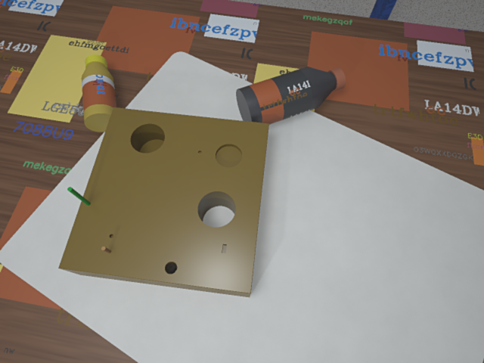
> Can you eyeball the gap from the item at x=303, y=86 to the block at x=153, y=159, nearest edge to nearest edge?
approx. 6 mm
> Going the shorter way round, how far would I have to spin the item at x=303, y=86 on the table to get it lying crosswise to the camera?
approx. 22°
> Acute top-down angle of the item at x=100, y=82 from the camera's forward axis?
approx. 14°
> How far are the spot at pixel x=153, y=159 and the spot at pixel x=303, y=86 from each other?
approx. 215 mm
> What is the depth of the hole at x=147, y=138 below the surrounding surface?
approx. 38 mm
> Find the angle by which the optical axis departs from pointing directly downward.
approx. 24°
